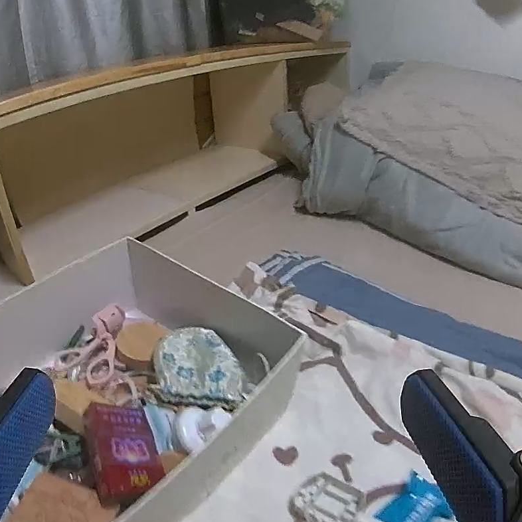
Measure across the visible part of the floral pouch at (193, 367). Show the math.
Physical span ≈ 8.5 cm
Edge pixels: (151, 363), (245, 372)
Apparent span = √((245 − 151)² + (372 − 363)²) = 94 px
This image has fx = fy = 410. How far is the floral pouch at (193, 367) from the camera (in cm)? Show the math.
Distance = focal length × physical span ÷ apparent span = 410 × 8.5 ÷ 94 = 37.1 cm
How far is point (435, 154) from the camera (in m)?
0.601
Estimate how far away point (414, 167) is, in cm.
61.5
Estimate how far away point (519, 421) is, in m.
0.312
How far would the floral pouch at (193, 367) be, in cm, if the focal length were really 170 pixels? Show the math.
Distance = focal length × physical span ÷ apparent span = 170 × 8.5 ÷ 94 = 15.4 cm
